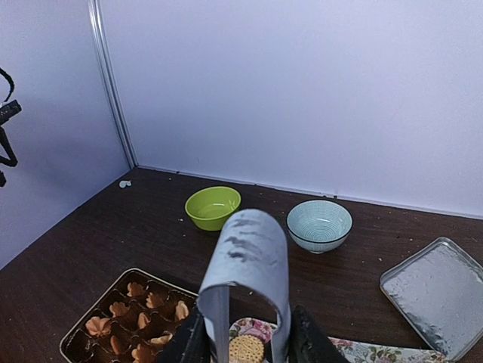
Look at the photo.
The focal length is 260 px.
the teal bowl located at (319, 224), width
Use cm. Reply in plain English.
For the teal bowl located at (319, 224), the width is 10.6 cm.
Tell me how far into the scene the green bowl located at (212, 204) sits, measured from the camera. Use cm. Reply in plain English.
The green bowl located at (212, 204) lies at roughly 55.4 cm from the camera.
Range to the teal bowl located at (319, 224)? Use cm. Reply in plain English.
The teal bowl located at (319, 224) appears at a camera distance of 44.6 cm.
